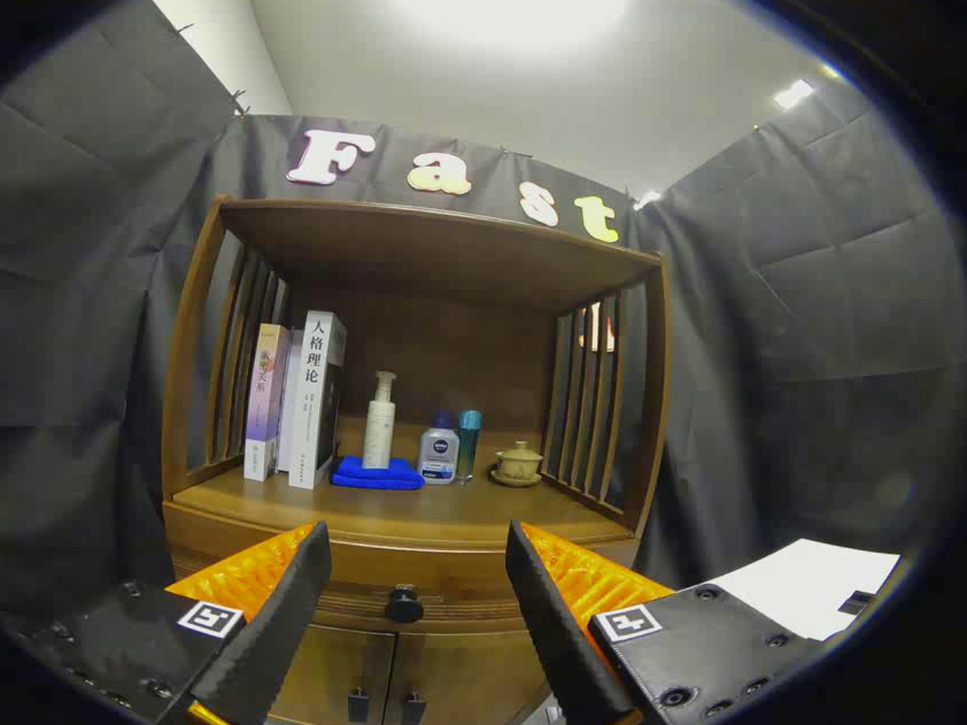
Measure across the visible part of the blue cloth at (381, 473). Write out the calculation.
True size ≈ 12.7 cm
Opposite edges: (332, 472), (419, 474)
Size in the image = sqrt((419 - 332)^2 + (474 - 472)^2) = 87 px
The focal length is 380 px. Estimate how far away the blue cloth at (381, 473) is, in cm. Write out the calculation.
Distance = focal length * true size / size in the image = 380 * 12.7 / 87 = 55.5 cm
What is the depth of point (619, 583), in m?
0.09
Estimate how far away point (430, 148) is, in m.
1.19
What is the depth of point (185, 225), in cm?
83.9
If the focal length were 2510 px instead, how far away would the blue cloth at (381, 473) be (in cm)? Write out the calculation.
Distance = focal length * true size / size in the image = 2510 * 12.7 / 87 = 366.4 cm
